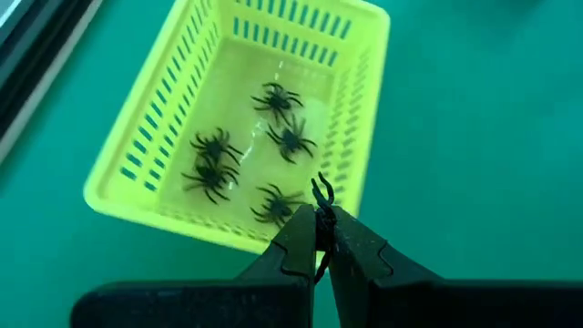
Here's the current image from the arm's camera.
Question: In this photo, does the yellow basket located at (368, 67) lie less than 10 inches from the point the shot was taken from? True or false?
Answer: True

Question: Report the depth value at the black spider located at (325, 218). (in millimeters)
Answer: 95 millimeters

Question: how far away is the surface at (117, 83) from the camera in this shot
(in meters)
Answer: 0.191 meters

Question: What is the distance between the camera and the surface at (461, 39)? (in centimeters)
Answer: 25.9 centimeters

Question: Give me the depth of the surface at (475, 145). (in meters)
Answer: 0.229 meters

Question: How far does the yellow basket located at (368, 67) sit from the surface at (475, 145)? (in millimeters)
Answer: 122 millimeters

